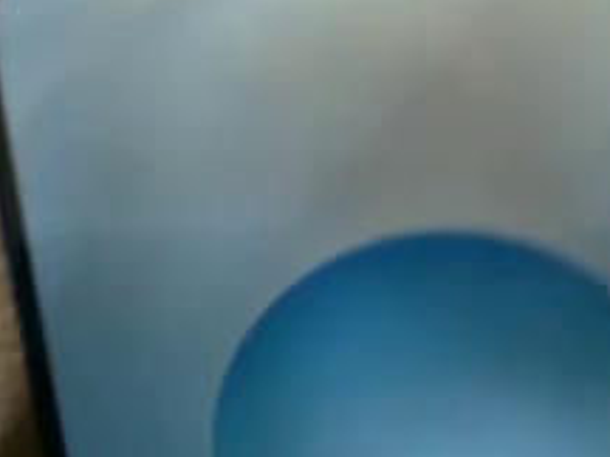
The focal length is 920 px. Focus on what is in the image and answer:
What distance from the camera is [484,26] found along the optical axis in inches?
2.98

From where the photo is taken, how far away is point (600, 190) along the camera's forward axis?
0.253 ft

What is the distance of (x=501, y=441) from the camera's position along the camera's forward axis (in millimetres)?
83

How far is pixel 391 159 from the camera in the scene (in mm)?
79

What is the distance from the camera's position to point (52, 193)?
8.4cm

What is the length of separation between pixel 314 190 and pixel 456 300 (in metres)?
0.016

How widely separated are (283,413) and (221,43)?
0.034m

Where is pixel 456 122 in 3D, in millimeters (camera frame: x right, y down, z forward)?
(13, -9, 78)

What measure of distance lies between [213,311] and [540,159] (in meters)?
0.032

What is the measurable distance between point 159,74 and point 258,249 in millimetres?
17

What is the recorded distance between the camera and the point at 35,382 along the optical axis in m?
0.090

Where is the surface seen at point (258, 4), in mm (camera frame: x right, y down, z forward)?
(-4, -19, 79)

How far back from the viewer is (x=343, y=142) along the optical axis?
0.080 meters

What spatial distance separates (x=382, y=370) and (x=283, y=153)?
2.2 centimetres

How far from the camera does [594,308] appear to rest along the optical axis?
79 millimetres

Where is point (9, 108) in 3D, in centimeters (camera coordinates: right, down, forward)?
(-2.5, -1.0, 8.3)

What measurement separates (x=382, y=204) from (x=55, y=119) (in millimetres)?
29

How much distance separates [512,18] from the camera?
2.96 inches
